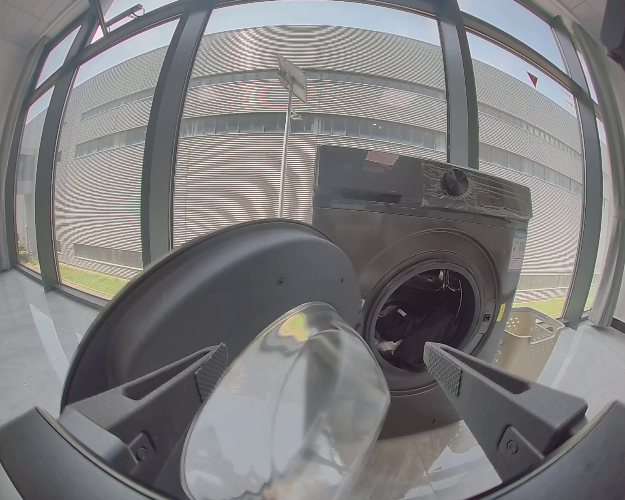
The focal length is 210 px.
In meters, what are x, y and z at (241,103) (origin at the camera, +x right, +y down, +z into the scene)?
(-0.364, -0.733, 0.900)

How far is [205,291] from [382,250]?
0.36 meters

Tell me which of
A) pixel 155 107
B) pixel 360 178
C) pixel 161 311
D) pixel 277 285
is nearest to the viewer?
pixel 161 311

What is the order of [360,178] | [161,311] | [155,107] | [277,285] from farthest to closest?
1. [155,107]
2. [360,178]
3. [277,285]
4. [161,311]

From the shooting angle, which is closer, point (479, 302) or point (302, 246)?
point (302, 246)

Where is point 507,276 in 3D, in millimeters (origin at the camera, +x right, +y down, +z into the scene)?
(517, 76, 430)

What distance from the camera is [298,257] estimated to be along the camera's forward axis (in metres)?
0.19

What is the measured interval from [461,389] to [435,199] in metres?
0.40

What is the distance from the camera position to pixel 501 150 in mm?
812

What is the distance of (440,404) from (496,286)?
0.40 m

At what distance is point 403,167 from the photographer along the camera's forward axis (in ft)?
1.24

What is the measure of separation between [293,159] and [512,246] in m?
0.90

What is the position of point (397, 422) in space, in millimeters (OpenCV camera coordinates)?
(251, 532, 511)

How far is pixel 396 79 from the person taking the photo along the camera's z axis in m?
0.84

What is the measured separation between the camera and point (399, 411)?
0.50 meters

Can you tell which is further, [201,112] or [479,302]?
[201,112]

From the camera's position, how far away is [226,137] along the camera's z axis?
3.059 ft

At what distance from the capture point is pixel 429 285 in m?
0.57

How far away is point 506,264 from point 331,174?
19.83 inches

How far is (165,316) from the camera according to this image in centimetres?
10.2

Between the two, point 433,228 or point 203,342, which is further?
point 433,228

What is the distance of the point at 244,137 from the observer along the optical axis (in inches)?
36.62

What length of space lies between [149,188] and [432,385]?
1.33 metres
